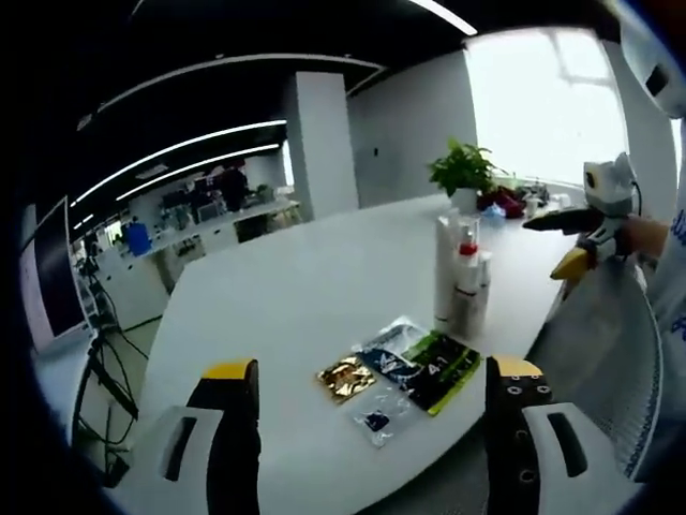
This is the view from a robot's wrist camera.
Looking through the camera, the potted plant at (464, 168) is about 0.94 metres away.
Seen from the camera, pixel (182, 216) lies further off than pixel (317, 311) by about 2.89 metres.
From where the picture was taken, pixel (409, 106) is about 2.35 metres away.
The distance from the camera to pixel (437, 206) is 1.26 metres.
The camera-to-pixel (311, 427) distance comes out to 0.21 metres.
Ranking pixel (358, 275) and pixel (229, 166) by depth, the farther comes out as pixel (229, 166).
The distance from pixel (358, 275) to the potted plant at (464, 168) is 0.78 metres.
